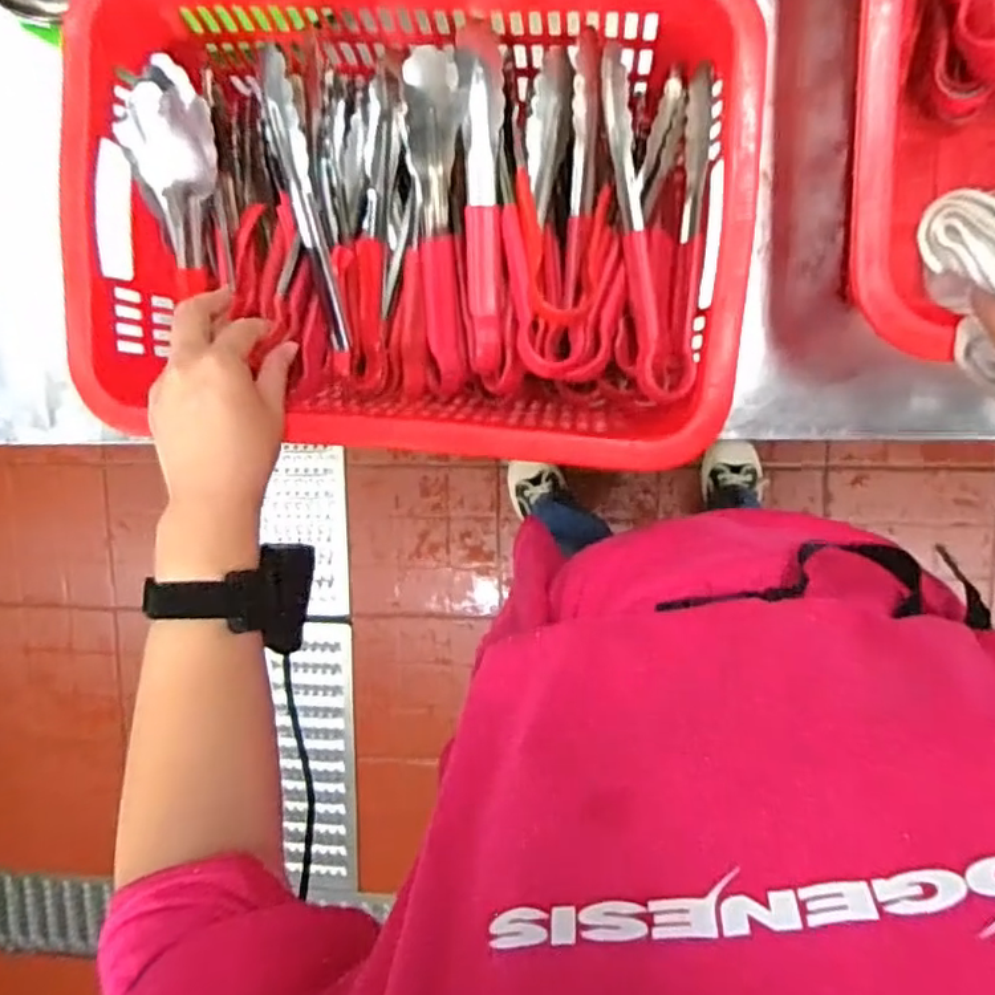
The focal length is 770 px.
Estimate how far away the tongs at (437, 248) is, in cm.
54.8
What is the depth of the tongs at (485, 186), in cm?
53.5
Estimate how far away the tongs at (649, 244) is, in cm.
52.4
